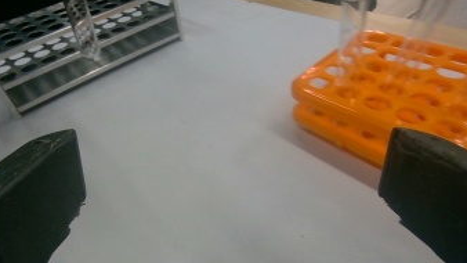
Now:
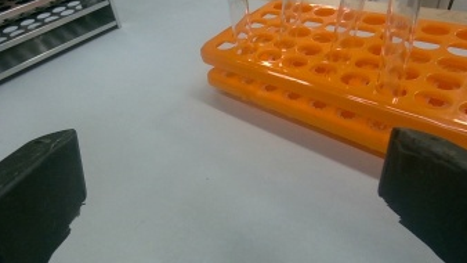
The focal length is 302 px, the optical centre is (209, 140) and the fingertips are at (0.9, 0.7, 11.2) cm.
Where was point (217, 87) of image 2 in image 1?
[301, 124]
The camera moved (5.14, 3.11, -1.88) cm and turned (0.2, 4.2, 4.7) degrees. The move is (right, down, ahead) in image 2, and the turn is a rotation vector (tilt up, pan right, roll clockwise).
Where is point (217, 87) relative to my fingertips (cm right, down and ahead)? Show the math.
In image 1: (301, 124)
Lens distortion: small
Without the rotation = (301, 124) rotated by (-0.2, -4.2, -4.7) degrees = (276, 119)
Parallax in x = 276 − 217 = 59 px
Pixels from centre = 276 − 209 = 67 px
Depth = (focal length × move right − pixels from centre × move ahead) / parallax = (302 × 5.14 − 67 × (-1.88)) / 59 = (1552.28 − (-125.96)) / 59 = 1678.24 / 59 = 28.4 cm
Right of the camera = (x − centre x) × depth / focal length = (217 − 209) × 28.4 / 302 = 0.8 cm
Down from the camera = (y − centre y) × depth / focal length = (87 − 140) × 28.4 / 302 = -5.0 cm
From the fingertips = (right, down, depth) − fingertips = (0.8, -5.0, 28.4) − (0.9, 0.7, 11.2) = (-0.1, -5.7, 17.2) cm
Between the fingers? no
